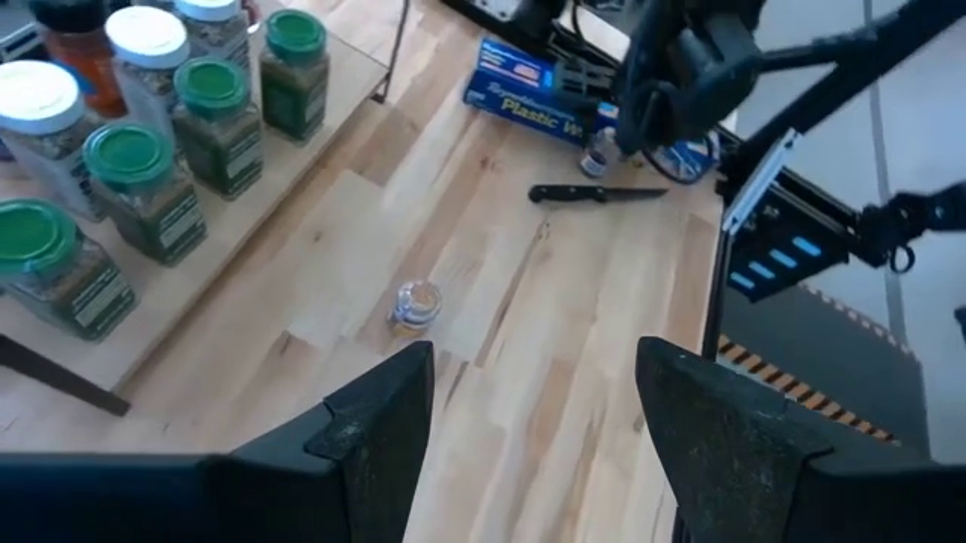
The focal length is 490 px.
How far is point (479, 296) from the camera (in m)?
0.500
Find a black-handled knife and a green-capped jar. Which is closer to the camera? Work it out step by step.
Black-handled knife: pixel (559, 193), depth ≈ 58.3 cm
Green-capped jar: pixel (145, 187), depth ≈ 28.9 cm
Compare the depths: 28.9 < 58.3
Answer: green-capped jar
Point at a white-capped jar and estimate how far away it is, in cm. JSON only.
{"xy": [49, 122], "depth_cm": 28.1}
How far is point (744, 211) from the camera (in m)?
0.673
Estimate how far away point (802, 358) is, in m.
1.691
